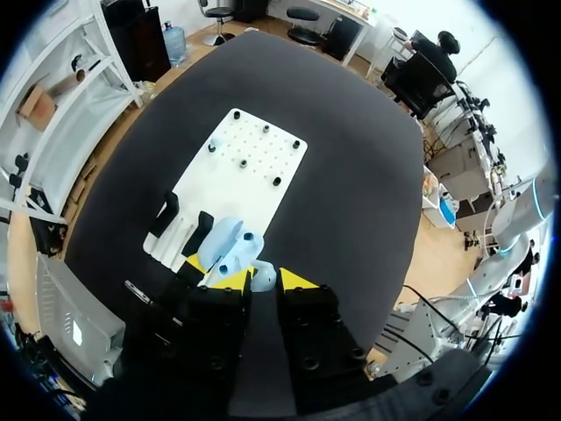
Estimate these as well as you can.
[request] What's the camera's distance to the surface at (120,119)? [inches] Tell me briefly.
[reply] 40.5 inches.
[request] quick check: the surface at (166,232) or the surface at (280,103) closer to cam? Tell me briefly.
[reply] Should be the surface at (166,232).
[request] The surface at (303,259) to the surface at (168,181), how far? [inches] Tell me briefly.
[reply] That's roughly 9.9 inches.
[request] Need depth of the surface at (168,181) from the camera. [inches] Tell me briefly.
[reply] It's 10.7 inches away.
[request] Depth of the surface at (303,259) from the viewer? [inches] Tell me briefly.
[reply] 11.0 inches from the camera.
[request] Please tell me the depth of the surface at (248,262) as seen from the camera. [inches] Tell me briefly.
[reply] Roughly 5.7 inches.
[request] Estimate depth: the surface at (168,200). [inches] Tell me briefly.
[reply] It's about 9.2 inches away.
